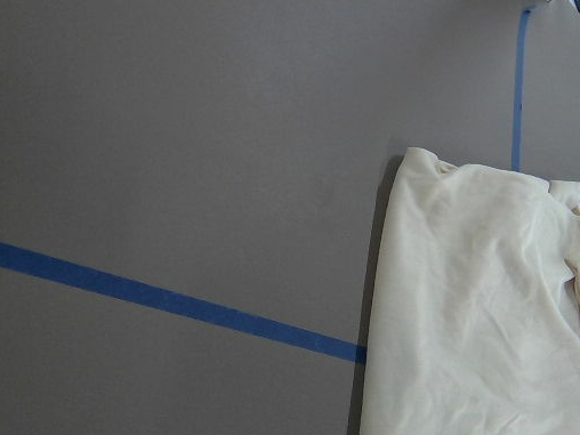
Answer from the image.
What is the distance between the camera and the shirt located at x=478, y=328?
35.1 centimetres.
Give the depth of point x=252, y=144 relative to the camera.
30.1 centimetres.
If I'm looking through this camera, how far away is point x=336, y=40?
35.3 centimetres.
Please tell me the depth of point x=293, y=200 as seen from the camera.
30.9 centimetres.
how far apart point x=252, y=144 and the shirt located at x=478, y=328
19.2 centimetres.
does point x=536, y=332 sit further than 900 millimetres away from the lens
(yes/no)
No.
